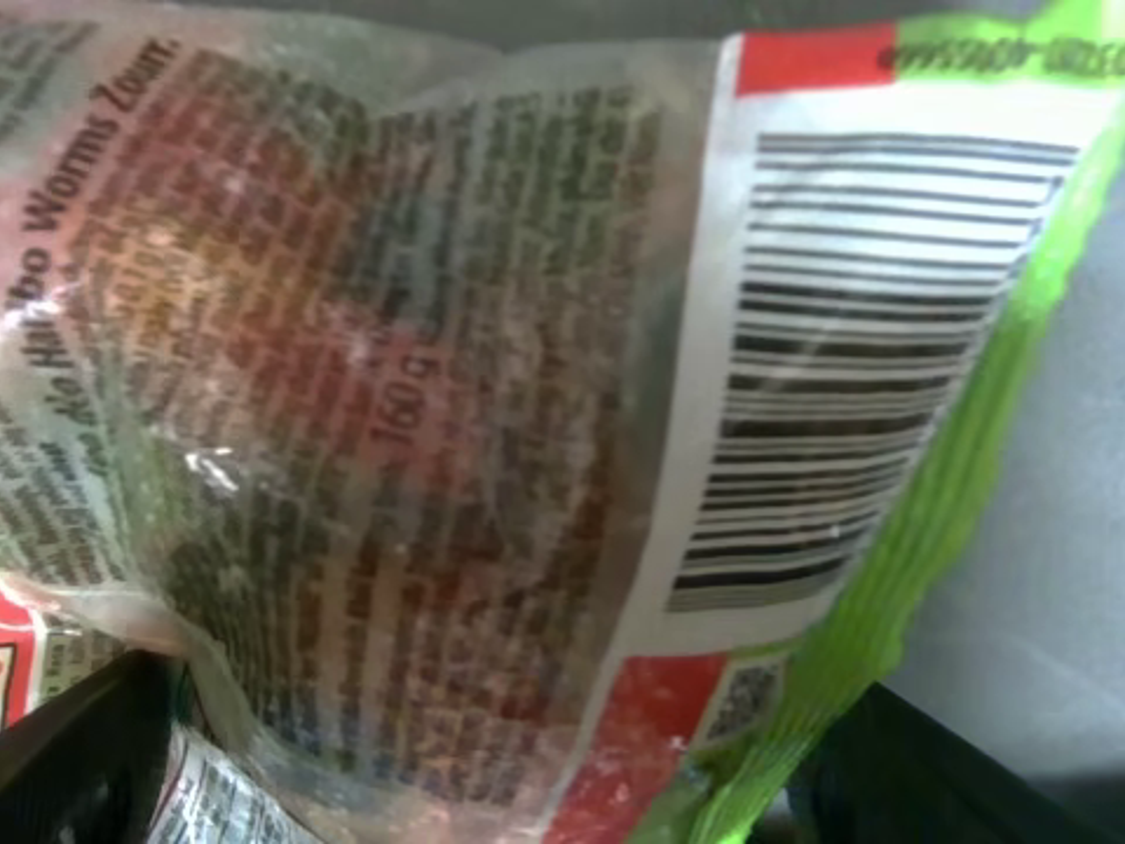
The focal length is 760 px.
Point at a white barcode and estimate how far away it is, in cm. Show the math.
Position in the image: (894, 214)
Edge pixels: (833, 582), (919, 135)
Size in pixels = sqrt((919 - 833)^2 + (582 - 135)^2) = 455 px
Actual size ≈ 3.8 cm
Distance = focal length * actual size / size in pixels = 760 * 3.8 / 455 = 6.3 cm
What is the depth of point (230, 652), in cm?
7.7
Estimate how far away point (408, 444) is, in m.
0.066
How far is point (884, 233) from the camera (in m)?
0.060
